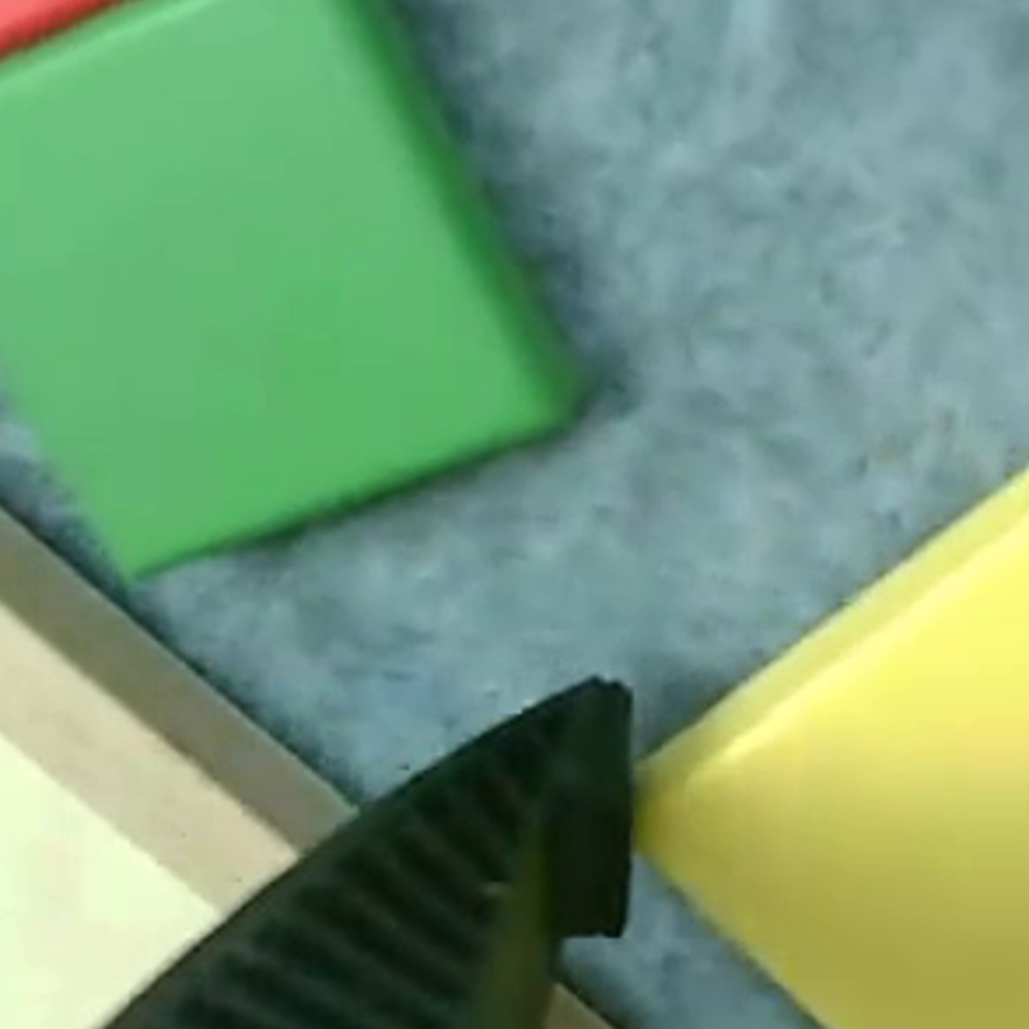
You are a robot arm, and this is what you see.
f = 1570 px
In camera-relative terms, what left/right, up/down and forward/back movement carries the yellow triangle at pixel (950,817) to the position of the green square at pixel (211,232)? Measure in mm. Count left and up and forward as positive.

(50, 42, -14)

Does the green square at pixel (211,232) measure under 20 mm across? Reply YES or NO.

NO

